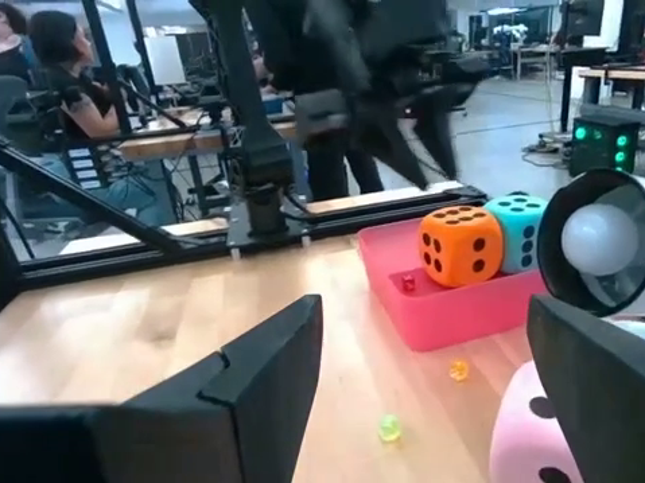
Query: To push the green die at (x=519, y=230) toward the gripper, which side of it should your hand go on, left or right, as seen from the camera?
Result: right
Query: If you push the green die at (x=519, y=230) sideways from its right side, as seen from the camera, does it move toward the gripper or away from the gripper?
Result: toward the gripper
